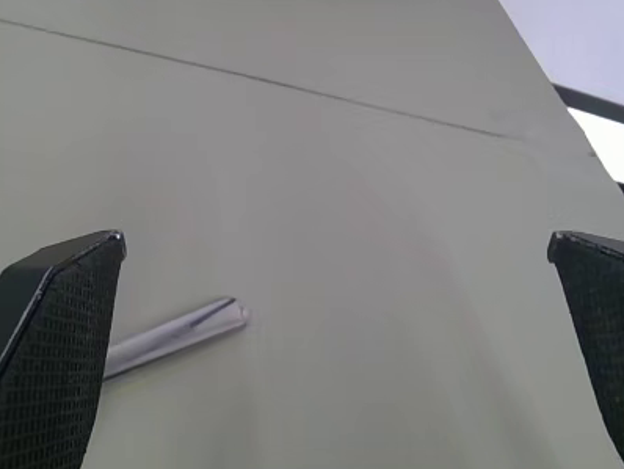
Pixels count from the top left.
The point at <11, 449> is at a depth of 6.0cm.
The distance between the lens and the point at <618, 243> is 9.6cm.
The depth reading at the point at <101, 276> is 8.9cm.
